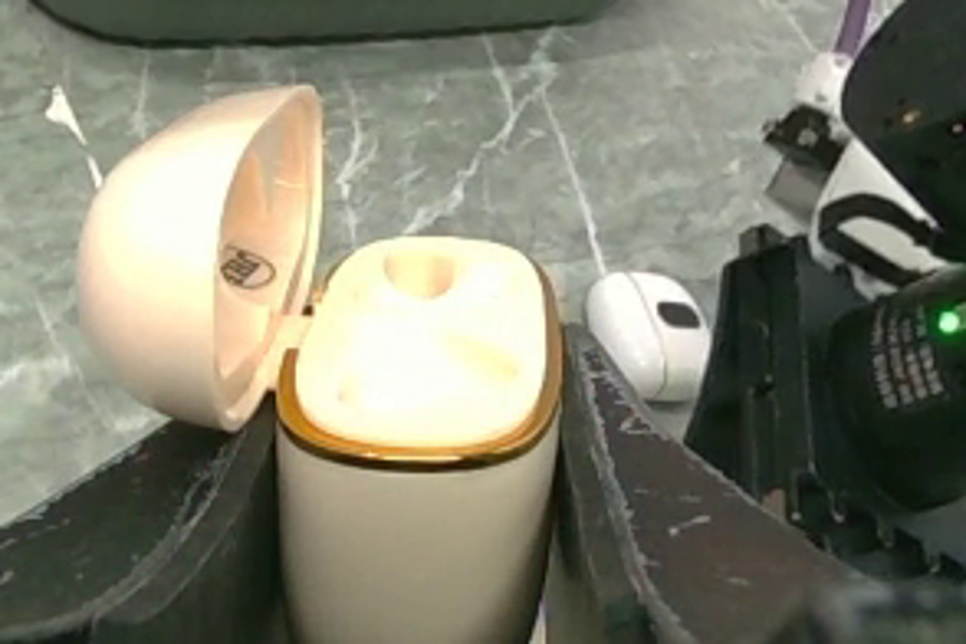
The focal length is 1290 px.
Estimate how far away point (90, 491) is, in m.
0.092
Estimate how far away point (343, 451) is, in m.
0.098
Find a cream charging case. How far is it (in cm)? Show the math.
Location: (409, 372)
Endpoints: (190, 116), (529, 632)
Apparent span = √((529 - 190)² + (632 - 116)²) = 617 px
True span ≈ 5.1 cm
Distance from the camera = focal length × true span / apparent span = 1290 × 5.1 / 617 = 10.7 cm
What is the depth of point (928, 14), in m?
0.278
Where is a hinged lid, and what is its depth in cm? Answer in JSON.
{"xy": [195, 257], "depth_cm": 9.3}
